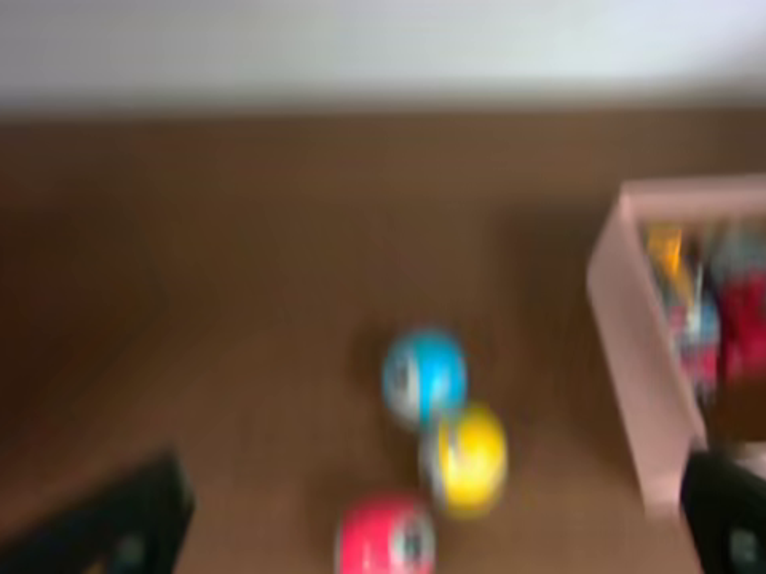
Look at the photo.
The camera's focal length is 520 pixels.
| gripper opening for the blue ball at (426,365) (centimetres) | 5.6 |
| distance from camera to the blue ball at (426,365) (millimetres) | 339 |
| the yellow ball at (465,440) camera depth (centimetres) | 31.4 |
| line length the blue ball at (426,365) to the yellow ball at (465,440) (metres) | 0.054 |
